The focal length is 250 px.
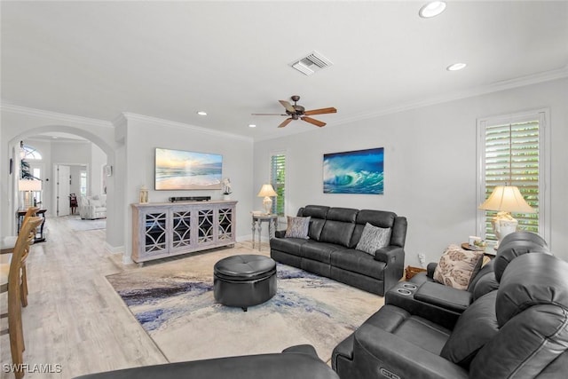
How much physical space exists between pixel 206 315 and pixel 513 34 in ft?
12.6

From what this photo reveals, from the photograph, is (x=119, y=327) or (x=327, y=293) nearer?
(x=119, y=327)

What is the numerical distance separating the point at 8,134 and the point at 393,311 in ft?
19.1

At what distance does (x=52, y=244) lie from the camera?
5.62 meters

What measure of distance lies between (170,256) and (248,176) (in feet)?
8.73

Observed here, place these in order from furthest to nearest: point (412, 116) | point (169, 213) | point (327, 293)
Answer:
1. point (169, 213)
2. point (412, 116)
3. point (327, 293)

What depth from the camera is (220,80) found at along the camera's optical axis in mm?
3002

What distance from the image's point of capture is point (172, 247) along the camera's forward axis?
453 cm

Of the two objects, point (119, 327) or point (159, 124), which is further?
point (159, 124)

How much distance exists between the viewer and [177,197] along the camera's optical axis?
16.3ft

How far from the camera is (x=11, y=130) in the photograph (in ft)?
12.9

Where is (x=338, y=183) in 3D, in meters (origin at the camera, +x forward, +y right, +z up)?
(4.67, 1.02, 0.12)

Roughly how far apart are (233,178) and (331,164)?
247 cm

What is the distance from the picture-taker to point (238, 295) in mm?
2695

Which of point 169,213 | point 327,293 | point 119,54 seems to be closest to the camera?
point 119,54

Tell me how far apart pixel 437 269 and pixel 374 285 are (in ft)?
3.12

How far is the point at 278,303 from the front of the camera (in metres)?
2.90

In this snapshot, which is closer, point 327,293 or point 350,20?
point 350,20

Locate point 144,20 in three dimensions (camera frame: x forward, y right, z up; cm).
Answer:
(193, -108, 130)

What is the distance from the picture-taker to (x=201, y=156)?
17.6 ft

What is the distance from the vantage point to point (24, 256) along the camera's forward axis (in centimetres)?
221

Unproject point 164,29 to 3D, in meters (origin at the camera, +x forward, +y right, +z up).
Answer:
(2.04, -0.97, 1.30)

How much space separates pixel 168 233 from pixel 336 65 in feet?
12.6
